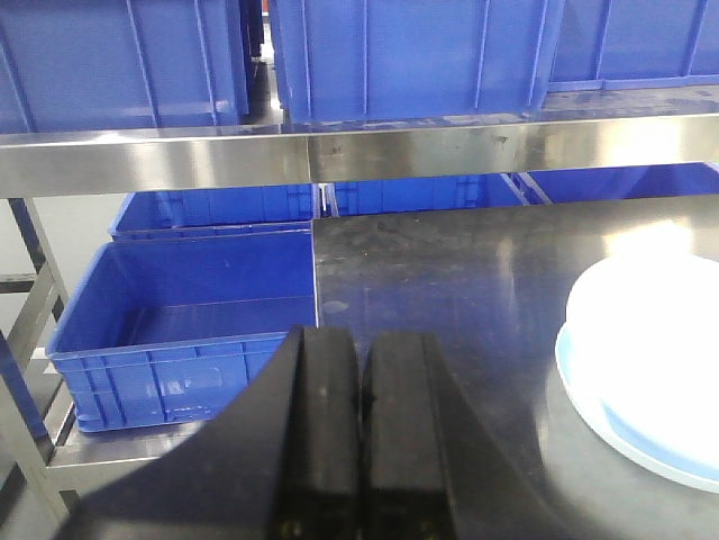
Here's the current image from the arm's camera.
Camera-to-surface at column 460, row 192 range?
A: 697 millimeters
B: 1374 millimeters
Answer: B
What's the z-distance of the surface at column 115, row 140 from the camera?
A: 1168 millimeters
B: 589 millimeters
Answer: B
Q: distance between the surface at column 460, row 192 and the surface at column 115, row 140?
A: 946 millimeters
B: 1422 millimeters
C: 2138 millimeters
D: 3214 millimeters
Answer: A
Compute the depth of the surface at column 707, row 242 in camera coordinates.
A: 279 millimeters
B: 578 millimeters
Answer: B
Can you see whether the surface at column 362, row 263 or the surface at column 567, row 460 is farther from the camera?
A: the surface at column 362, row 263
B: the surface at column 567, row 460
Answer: A
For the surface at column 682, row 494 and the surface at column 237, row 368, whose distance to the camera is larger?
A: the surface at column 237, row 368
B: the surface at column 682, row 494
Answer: A
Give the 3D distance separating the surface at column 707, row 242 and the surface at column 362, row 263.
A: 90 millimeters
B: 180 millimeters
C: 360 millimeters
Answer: C
